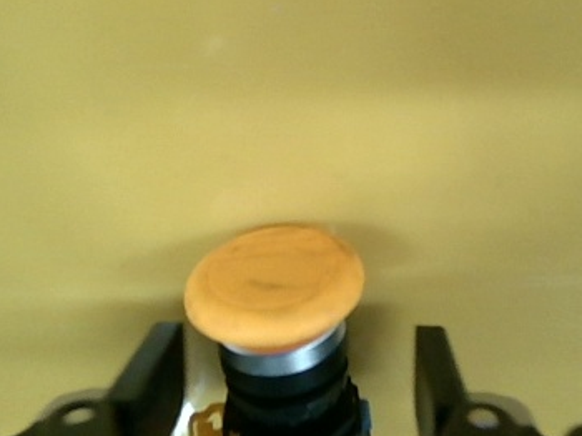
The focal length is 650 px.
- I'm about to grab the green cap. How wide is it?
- There isn't a green cap in this view.
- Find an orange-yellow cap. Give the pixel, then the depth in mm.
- (276, 285), 140 mm
